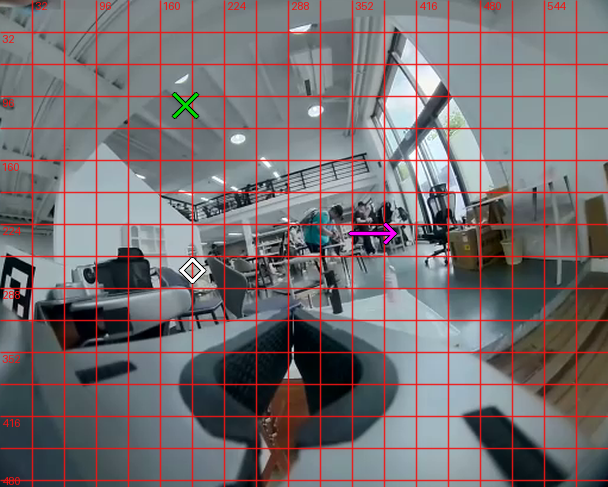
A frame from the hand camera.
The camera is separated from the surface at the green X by 13 feet.
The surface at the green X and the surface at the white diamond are 17 feet apart.
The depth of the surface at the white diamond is 14 feet.
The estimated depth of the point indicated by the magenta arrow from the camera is 15 feet.
